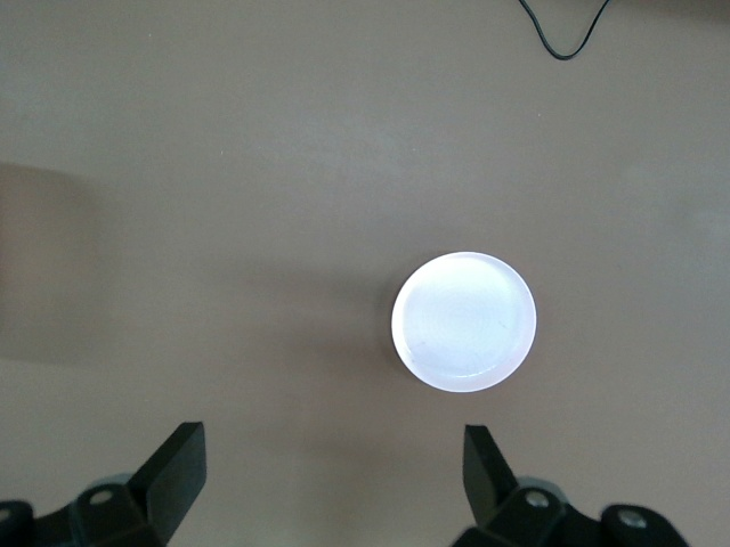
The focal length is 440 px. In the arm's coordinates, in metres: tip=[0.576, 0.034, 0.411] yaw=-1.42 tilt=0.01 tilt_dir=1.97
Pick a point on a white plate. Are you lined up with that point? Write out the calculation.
White plate: at (464, 316)
Going straight down, the gripper lands at: (361, 282)
Offset right in the image ≈ 0.135 m
Offset up in the image ≈ -0.044 m
Image right, in the arm's axes = (cos(yaw), sin(yaw)) = (cos(-1.42), sin(-1.42)) = (0.150, -0.989)
Image up, in the arm's axes = (-sin(yaw), cos(yaw)) = (0.989, 0.150)
Move = offset right × image right + offset up × image up = 0.135 × (0.150, -0.989) + (-0.044) × (0.989, 0.150) = (-0.023, -0.140) m
New position = tip + move = (0.576, 0.034) + (-0.023, -0.140) = (0.553, -0.106) m
Distance to move = √((-0.023)² + (-0.140)²) = 0.142 m
Lined up (within 0.02 m)? 0.142 ≥ 0.02, so no
